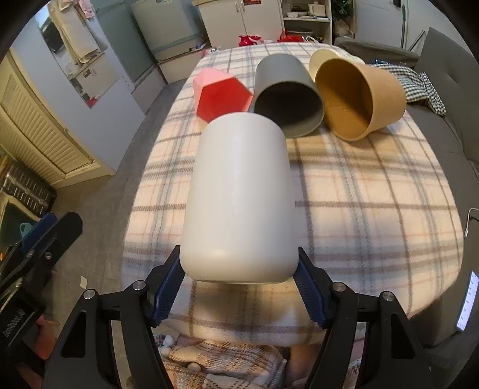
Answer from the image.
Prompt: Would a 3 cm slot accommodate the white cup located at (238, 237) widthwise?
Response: No

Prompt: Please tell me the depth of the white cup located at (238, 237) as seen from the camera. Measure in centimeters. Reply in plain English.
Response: Estimated at 8.2 cm.

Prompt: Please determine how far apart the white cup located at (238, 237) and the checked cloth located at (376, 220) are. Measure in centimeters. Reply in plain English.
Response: Straight line: 12.7 cm.

